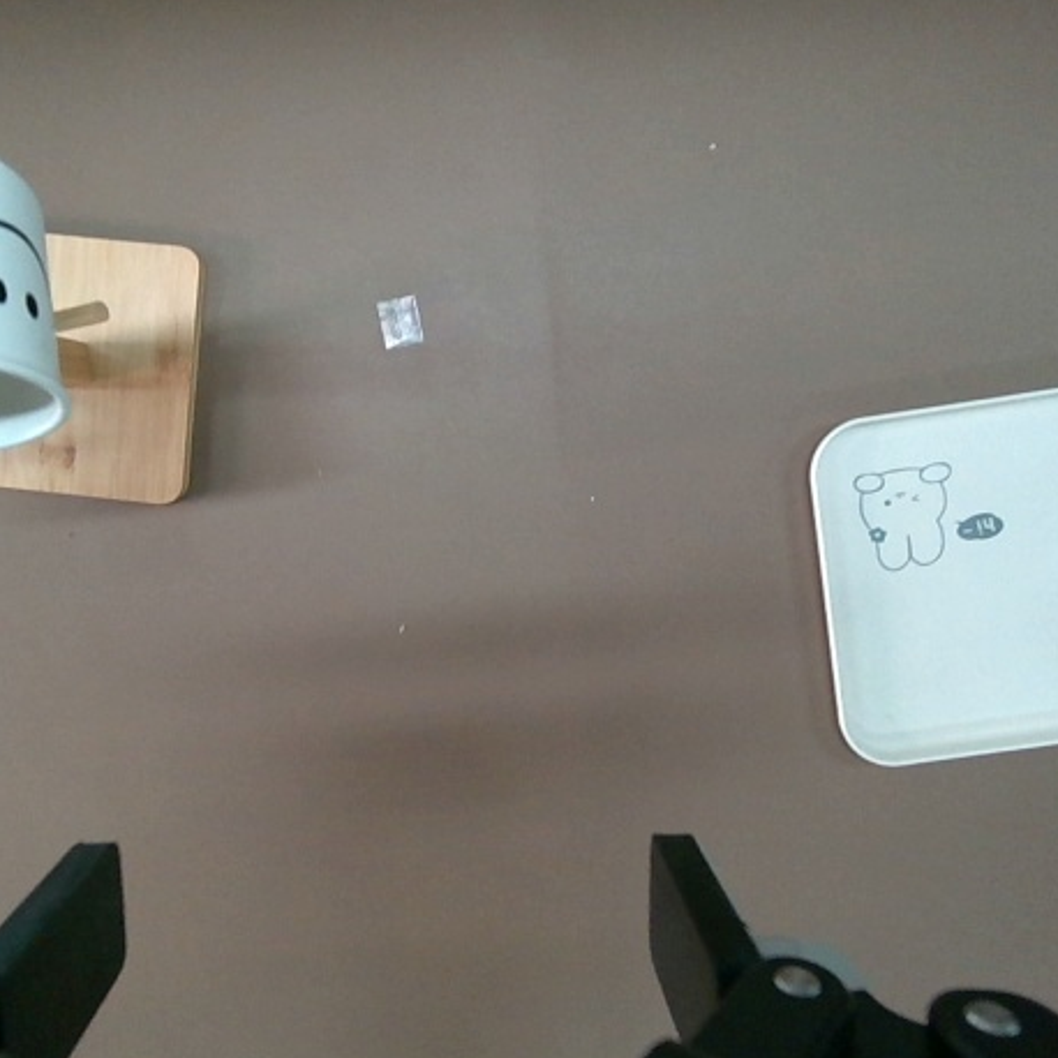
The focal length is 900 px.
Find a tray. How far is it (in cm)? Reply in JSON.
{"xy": [999, 534], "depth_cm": 54.6}
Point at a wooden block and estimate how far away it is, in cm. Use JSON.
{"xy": [125, 442], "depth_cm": 55.4}
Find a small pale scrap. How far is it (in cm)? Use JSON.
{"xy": [398, 313], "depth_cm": 55.1}
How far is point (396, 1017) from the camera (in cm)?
59.2
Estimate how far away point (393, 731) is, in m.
0.574
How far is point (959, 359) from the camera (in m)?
0.539
